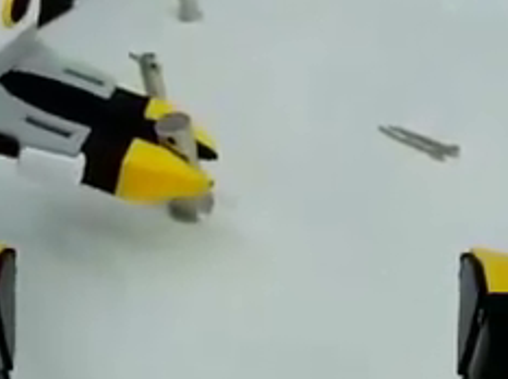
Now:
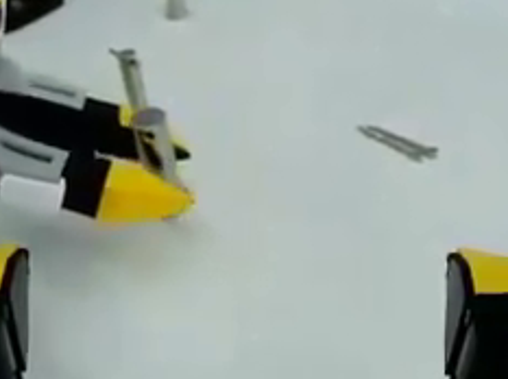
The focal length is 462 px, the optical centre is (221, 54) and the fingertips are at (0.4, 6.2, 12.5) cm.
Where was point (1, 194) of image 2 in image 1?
[21, 168]
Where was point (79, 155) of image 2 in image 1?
[100, 132]
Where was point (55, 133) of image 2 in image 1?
[80, 113]
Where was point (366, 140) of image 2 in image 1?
[387, 139]
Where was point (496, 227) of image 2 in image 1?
[507, 224]
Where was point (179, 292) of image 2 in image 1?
[202, 288]
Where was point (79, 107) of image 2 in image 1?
[107, 96]
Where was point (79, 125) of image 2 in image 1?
[106, 112]
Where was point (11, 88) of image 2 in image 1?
[42, 72]
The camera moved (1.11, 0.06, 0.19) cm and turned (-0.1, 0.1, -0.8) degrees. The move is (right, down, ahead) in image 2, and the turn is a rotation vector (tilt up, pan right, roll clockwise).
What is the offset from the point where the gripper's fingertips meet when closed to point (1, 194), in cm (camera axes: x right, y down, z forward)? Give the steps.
Match in image 1: (21, 168)
Lens distortion: too large to triangulate
Depth ≈ 19.3 cm
Right of the camera ≈ -10.4 cm
Down from the camera ≈ 6.7 cm
From the fingertips = (right, down, depth) - fingertips = (-10.4, 6.7, 19.3) - (0.4, 6.2, 12.5) = (-10.8, 0.5, 6.8) cm
Is that point where the fingertips would close? no
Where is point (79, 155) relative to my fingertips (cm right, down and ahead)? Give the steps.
Match in image 1: (100, 132)
Lens distortion: too large to triangulate
Depth ≈ 21.5 cm
Right of the camera ≈ -7.0 cm
Down from the camera ≈ 5.0 cm
From the fingertips = (right, down, depth) - fingertips = (-7.0, 5.0, 21.5) - (0.4, 6.2, 12.5) = (-7.4, -1.2, 9.0) cm
Is that point where the fingertips would close? no
